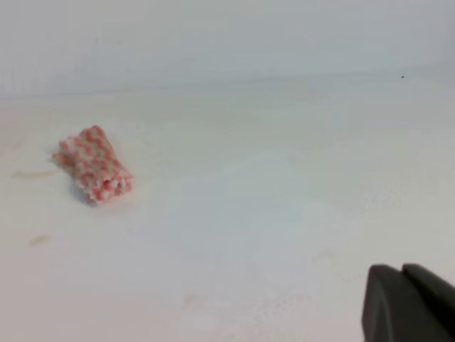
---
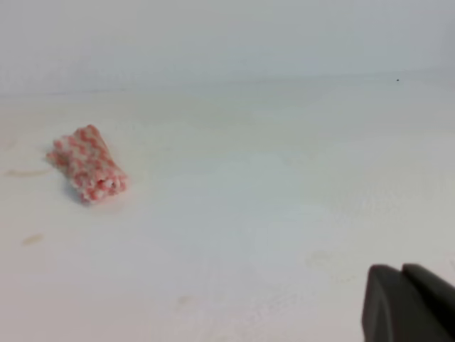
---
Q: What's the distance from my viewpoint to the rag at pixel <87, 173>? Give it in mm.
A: 408
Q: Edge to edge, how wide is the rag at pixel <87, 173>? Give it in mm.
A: 47
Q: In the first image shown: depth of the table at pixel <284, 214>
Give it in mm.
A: 405
